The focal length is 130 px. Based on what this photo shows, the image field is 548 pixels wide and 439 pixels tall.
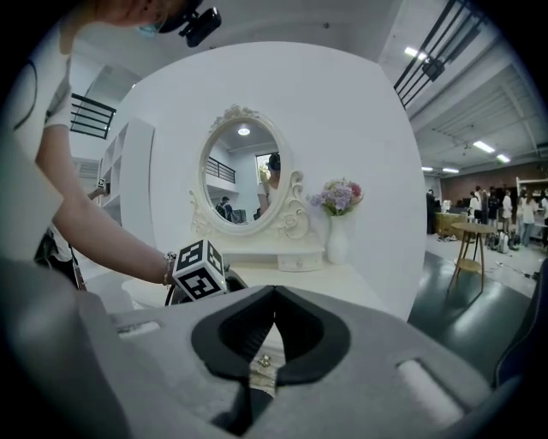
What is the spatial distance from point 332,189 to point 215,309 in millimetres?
517

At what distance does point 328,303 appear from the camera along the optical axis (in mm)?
71

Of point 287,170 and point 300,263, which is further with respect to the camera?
point 287,170

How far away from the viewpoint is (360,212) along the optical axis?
559 mm

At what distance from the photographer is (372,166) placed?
52.6 cm

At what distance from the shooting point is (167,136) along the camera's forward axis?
28.68 inches

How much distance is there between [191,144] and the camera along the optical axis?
26.92 inches

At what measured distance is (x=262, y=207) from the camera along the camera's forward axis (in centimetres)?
65.1

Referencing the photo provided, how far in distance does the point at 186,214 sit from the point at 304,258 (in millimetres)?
751

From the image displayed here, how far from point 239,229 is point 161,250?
77.8 centimetres

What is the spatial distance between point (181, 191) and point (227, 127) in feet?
1.637

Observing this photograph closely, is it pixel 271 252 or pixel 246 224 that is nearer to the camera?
pixel 271 252

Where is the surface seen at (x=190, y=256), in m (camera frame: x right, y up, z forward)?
(-0.137, -0.058, 0.181)

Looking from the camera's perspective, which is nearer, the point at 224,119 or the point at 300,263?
the point at 300,263

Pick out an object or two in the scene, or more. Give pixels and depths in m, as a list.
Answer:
- table (300,275): 0.454 m

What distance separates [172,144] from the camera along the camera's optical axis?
72.0 cm

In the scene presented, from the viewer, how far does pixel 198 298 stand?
17.6 centimetres

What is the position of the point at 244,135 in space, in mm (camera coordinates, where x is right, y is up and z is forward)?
(-177, 482, 643)
